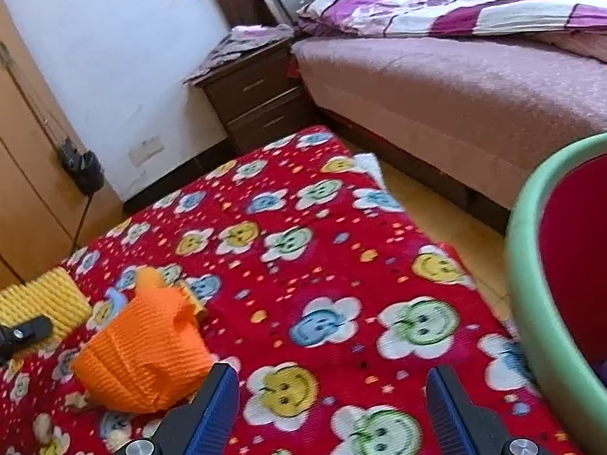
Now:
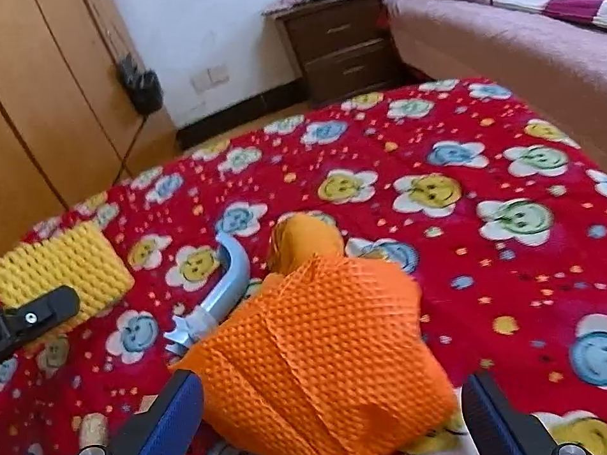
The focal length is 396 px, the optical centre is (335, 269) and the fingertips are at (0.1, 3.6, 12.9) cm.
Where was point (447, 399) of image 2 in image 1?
[200, 362]
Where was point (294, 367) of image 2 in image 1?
[119, 351]
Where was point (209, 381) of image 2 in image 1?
[86, 367]
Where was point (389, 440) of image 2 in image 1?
[167, 387]
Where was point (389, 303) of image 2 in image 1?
[159, 312]
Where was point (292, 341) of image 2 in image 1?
[118, 338]
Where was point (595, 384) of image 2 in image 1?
[302, 345]
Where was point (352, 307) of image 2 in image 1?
[142, 317]
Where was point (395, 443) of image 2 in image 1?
[171, 388]
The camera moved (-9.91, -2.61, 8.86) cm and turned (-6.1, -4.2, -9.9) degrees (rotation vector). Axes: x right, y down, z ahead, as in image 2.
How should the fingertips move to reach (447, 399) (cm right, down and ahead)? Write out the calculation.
Match in image 1: (200, 362)
Lens distortion: too large to triangulate
Estimated depth ≈ 12.0 cm
Right of the camera ≈ 3.6 cm
Down from the camera ≈ 4.2 cm
From the fingertips = (right, down, depth) - fingertips = (3.6, 4.2, 12.0) - (0.1, 3.6, 12.9) = (3.5, 0.6, -0.9) cm
Between the fingers? maybe
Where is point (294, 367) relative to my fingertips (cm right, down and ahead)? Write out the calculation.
Match in image 1: (119, 351)
Lens distortion: too large to triangulate
Estimated depth ≈ 11.8 cm
Right of the camera = (x - centre x) × depth / focal length = (294 - 335) × 11.8 / 396 = -1.2 cm
Down from the camera = (y - centre y) × depth / focal length = (367 - 269) × 11.8 / 396 = 2.9 cm
From the fingertips = (right, down, depth) - fingertips = (-1.2, 2.9, 11.8) - (0.1, 3.6, 12.9) = (-1.3, -0.7, -1.1) cm
Between the fingers? yes
